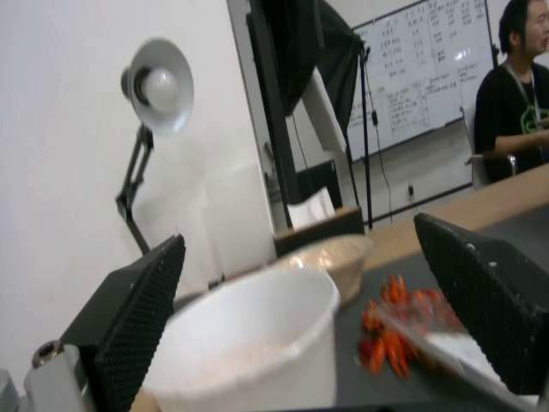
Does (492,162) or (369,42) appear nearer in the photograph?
(492,162)

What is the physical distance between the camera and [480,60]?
2.489 metres

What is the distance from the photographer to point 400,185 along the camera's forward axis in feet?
9.088

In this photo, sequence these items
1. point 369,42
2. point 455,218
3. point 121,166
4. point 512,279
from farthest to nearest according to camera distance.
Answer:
point 369,42 → point 121,166 → point 455,218 → point 512,279

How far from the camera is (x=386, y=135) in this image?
2585mm

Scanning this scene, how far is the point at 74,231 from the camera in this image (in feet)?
2.673

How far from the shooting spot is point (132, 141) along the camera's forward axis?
794 mm

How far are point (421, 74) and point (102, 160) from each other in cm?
263.0

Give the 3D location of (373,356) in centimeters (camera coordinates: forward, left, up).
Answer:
(35.1, -12.6, -14.2)

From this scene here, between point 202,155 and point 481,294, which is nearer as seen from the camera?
point 481,294

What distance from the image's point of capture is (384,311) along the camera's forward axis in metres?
0.337

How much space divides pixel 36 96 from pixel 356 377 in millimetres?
967

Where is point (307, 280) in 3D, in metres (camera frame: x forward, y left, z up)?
(0.401, -0.049, -0.078)

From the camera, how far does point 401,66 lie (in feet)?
8.220

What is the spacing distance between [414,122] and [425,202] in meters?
0.633

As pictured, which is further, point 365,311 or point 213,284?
point 213,284

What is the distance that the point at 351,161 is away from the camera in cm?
262.5

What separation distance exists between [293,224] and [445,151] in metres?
2.582

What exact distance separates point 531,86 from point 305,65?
155.4 cm

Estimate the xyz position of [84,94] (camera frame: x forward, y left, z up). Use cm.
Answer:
(78.1, 53.5, 23.9)

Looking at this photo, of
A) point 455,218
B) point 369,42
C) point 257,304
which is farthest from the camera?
point 369,42

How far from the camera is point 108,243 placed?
819mm

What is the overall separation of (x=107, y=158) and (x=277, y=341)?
0.675m
